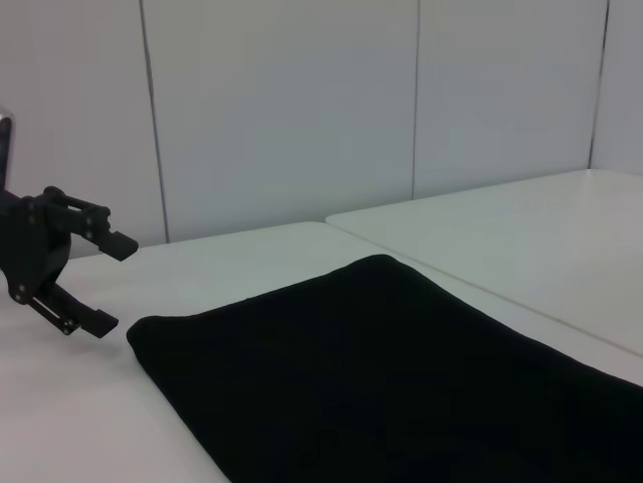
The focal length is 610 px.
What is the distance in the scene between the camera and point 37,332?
0.513m

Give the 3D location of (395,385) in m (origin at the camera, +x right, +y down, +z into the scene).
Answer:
(0.046, 0.097, 0.415)

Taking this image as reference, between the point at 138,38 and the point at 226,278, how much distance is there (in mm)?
298

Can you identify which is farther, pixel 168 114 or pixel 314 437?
pixel 168 114

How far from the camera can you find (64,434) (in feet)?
1.213

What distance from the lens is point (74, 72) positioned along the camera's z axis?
0.677m

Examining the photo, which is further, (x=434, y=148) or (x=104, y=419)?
(x=434, y=148)

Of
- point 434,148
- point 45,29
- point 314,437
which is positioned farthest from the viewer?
point 434,148

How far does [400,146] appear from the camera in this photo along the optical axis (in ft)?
3.007

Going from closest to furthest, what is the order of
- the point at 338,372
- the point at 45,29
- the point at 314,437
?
the point at 314,437 < the point at 338,372 < the point at 45,29

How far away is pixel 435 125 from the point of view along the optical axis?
93.8cm

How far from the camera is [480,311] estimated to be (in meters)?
0.534

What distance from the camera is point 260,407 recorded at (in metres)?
0.392

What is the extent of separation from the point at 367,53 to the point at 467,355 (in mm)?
522

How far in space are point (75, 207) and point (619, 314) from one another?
0.449 metres

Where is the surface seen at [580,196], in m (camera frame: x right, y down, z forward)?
(0.389, -0.071, 0.945)

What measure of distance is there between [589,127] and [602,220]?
0.356 meters

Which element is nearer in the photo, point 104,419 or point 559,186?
point 104,419

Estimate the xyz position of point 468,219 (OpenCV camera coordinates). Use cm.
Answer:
(19.4, -3.2, 83.9)

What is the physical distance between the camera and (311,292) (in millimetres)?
575

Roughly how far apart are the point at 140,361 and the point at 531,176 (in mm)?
820

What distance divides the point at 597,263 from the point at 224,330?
0.405 metres

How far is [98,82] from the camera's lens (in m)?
0.691
